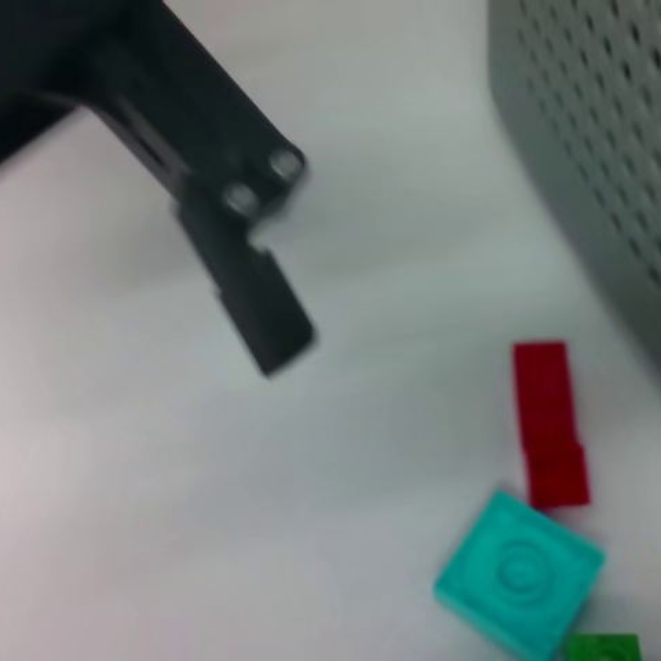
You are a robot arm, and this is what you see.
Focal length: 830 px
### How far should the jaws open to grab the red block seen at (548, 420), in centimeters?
It's about 1.6 centimeters across.

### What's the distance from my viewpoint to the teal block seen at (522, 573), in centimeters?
20.8 centimeters.

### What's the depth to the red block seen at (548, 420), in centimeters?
Depth: 23.2 centimeters.

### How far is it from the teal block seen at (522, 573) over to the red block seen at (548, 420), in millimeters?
Close to 44 millimeters.

